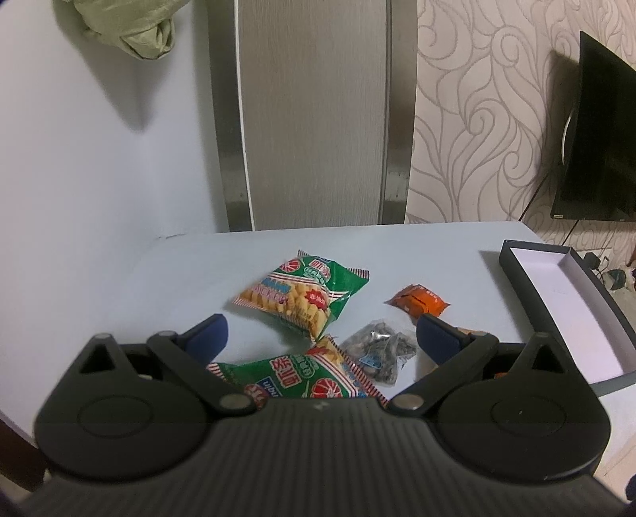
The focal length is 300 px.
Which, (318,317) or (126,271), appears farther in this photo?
(126,271)

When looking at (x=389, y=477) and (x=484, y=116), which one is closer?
(x=389, y=477)

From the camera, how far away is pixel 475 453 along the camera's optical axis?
3.9 centimetres

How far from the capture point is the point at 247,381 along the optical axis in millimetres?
214

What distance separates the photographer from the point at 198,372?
2.76 inches

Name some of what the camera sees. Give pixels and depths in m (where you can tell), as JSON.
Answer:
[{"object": "small orange packet", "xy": [417, 302], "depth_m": 0.351}, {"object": "dark screen", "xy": [600, 135]}]

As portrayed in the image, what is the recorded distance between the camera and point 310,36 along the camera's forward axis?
1.443 ft

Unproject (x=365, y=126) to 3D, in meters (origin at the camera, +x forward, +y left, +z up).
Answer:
(0.538, -0.085, 0.231)

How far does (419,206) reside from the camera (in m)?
0.70

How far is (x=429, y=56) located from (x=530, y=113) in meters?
0.32

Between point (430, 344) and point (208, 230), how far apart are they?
2.150ft

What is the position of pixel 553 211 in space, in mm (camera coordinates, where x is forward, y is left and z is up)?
(629, -644, 94)

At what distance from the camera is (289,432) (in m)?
0.05

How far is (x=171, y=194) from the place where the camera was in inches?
24.57

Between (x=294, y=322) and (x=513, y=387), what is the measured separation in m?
0.26

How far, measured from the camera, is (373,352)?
0.941 ft

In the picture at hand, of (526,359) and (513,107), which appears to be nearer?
(526,359)

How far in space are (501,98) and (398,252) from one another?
479 mm
